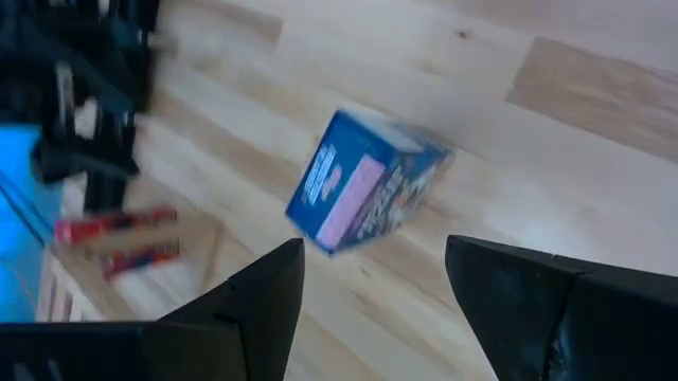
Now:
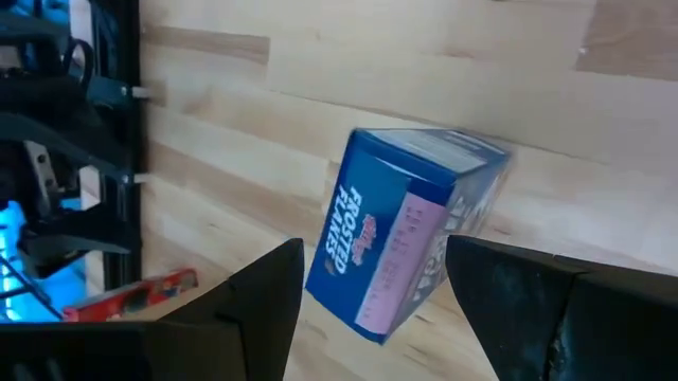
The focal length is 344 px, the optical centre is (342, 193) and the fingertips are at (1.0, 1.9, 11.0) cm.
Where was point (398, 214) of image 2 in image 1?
[359, 169]
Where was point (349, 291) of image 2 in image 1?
[314, 217]
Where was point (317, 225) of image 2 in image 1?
[296, 179]
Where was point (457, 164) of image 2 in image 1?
[402, 146]
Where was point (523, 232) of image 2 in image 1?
[454, 215]
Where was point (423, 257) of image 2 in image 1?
[367, 201]
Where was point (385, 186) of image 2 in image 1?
[352, 147]
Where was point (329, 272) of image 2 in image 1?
[304, 203]
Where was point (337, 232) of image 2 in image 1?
[315, 174]
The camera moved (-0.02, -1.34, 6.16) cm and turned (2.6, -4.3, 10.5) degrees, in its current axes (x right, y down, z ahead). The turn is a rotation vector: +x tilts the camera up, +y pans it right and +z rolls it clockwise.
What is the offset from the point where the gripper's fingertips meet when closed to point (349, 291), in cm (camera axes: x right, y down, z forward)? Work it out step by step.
In image 1: (314, 217)
Lens distortion: small
Corrected for the turn = (314, 217) rotated by (-2.6, 4.3, -10.5) degrees = (346, 235)
Shift in y = 235 - 291 = -56 px
Pixels from centre = 235 - 193 = 42 px
Depth = (focal length * move down - pixels from centre * move ahead) / shift = (344 * (-1.34) - 42 * 6.16) / (-56) = (-460.96 - 258.72) / (-56) = -719.68 / (-56) = 12.9 cm
Right of the camera = (x - centre x) * depth / focal length = (349 - 342) * 12.9 / 344 = 0.3 cm
Down from the camera = (y - centre y) * depth / focal length = (291 - 193) * 12.9 / 344 = 3.7 cm
From the fingertips = (right, down, depth) - fingertips = (0.3, 3.7, 12.9) - (1.0, 1.9, 11.0) = (-0.7, 1.8, 1.9) cm
Would the fingertips close on that exact spot? no
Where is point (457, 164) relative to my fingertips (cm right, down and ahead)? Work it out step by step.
In image 1: (402, 146)
Lens distortion: small
Corrected for the turn = (402, 146) rotated by (-2.6, 4.3, -10.5) degrees = (420, 149)
Shift in x = 420 - 457 = -37 px
Pixels from centre = 420 - 342 = 78 px
Depth = (focal length * move right - pixels from centre * move ahead) / shift = (344 * (-0.02) - 78 * 6.16) / (-37) = (-6.88 - 480.48) / (-37) = -487.36 / (-37) = 13.2 cm
Right of the camera = (x - centre x) * depth / focal length = (457 - 342) * 13.2 / 344 = 4.4 cm
Down from the camera = (y - centre y) * depth / focal length = (164 - 193) * 13.2 / 344 = -1.1 cm
From the fingertips = (right, down, depth) - fingertips = (4.4, -1.1, 13.2) - (1.0, 1.9, 11.0) = (3.4, -3.0, 2.2) cm
Would the fingertips close on that exact spot? no
